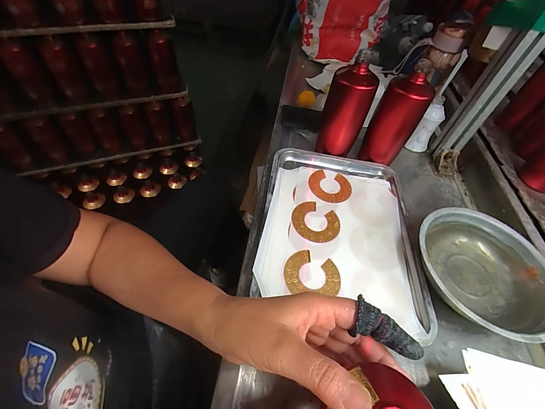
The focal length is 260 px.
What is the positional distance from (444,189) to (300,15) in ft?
2.478

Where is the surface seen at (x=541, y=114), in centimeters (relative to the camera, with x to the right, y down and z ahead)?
(63.6, -21.3, 61.1)

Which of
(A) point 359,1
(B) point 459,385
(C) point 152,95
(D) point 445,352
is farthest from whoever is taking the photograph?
(C) point 152,95

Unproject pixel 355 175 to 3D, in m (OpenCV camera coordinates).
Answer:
(0.173, -0.061, 0.540)

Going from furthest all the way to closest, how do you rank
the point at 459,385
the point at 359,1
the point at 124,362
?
the point at 359,1
the point at 124,362
the point at 459,385

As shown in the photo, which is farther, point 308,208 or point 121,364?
point 308,208

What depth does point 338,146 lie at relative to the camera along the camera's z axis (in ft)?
1.804

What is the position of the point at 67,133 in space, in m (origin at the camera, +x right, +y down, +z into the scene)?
(-0.737, -0.255, 0.927)

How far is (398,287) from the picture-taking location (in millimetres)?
388

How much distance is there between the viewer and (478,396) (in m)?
0.274

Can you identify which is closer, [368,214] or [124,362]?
[124,362]

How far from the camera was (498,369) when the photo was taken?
0.288 meters

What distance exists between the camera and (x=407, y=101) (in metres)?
0.464

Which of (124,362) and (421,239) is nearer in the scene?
(124,362)

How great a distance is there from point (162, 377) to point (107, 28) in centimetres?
91.1

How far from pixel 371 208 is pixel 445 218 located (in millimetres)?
121

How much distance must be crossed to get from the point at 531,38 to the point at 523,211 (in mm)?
295

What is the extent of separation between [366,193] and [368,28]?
24.33 inches

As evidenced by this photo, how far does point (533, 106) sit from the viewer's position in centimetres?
62.8

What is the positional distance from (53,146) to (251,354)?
1.119 m

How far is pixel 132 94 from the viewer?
2.998ft

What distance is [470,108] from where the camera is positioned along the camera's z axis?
52.0cm

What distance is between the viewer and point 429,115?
579 mm
